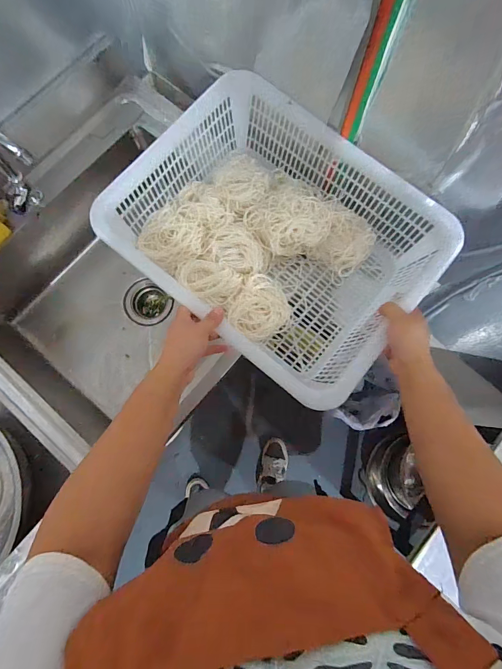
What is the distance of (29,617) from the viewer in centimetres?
23.6

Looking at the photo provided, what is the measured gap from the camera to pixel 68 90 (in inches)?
27.11

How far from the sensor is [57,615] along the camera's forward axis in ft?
0.80

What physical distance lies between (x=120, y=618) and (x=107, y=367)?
614mm

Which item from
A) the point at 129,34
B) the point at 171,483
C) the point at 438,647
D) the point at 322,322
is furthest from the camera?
the point at 171,483

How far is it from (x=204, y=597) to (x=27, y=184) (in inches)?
28.81

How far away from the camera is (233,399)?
1344 millimetres

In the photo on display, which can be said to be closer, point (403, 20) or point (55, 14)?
point (403, 20)

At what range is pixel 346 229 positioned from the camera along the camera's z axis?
58.8cm

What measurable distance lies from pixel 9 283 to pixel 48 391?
0.25m

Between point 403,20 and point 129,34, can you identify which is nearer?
point 403,20

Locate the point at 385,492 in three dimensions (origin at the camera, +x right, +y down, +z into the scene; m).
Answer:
(0.457, 0.539, 1.169)

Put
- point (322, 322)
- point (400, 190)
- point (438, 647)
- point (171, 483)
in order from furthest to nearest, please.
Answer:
point (171, 483)
point (322, 322)
point (400, 190)
point (438, 647)

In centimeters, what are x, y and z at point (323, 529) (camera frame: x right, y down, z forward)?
(5.9, 15.8, 27.8)

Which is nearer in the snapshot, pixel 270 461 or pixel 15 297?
pixel 15 297

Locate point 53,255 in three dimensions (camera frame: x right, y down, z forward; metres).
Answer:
(-0.444, -0.178, 0.772)

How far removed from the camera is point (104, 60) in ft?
2.33

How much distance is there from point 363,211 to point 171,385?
440mm

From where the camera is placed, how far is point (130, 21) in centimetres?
69.9

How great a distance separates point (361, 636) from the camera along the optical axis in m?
0.20

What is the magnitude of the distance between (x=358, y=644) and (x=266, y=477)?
1.07 metres

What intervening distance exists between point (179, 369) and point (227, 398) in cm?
96.5

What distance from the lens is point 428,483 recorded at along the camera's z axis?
15.27 inches
